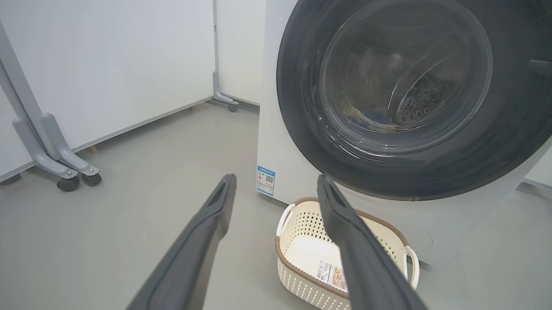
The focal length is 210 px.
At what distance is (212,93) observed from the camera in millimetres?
1396

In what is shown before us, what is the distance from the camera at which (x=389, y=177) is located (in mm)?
459

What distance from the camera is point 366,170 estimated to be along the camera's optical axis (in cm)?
48.1

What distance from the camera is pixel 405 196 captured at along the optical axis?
45.2 centimetres

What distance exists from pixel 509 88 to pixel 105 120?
1247mm

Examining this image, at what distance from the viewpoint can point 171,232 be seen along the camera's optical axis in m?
0.619

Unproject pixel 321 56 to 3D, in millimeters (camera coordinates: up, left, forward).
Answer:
(206, -98, 454)

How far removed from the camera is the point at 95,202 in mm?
692

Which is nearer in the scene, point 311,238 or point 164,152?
point 311,238

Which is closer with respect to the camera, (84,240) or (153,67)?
(84,240)

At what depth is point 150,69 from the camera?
38.75 inches

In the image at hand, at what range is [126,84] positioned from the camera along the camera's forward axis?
36.02 inches

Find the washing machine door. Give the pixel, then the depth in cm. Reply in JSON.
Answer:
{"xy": [302, 108], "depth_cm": 50.2}

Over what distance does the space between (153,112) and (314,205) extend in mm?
955

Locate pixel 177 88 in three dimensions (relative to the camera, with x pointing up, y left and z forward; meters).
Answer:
(0.346, 0.542, 1.153)

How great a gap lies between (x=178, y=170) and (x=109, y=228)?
30.4cm

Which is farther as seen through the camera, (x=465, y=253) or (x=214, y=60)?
(x=214, y=60)

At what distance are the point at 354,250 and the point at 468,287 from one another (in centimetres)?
75.4
